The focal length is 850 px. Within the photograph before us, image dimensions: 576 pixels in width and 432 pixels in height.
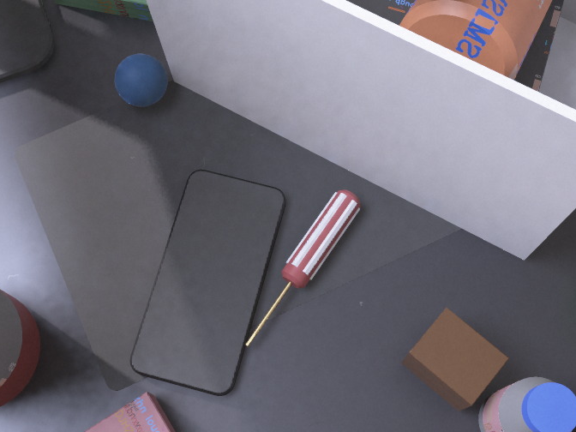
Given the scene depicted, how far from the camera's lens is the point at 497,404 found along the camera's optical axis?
532 mm

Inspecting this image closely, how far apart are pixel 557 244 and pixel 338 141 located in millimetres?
180

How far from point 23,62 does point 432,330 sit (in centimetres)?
37.5

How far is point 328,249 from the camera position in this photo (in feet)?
2.002

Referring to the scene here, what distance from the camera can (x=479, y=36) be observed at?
19.41 inches

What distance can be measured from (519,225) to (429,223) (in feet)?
0.265

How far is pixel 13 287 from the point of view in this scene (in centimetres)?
62.3

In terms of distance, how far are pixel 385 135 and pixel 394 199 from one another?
0.098 metres

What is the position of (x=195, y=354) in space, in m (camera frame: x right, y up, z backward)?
(-0.065, -0.097, -0.597)

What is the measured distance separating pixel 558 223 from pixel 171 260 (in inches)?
10.60

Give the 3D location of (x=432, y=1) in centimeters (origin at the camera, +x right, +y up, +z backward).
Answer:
(8.5, 12.6, -49.8)

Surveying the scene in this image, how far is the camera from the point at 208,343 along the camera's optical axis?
59.9 cm

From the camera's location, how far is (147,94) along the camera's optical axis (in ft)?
2.078

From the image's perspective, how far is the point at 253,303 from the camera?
606 millimetres

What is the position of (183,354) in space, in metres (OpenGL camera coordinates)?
(-0.073, -0.097, -0.597)

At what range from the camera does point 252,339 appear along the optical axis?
0.595 metres

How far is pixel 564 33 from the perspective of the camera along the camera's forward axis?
66.8cm
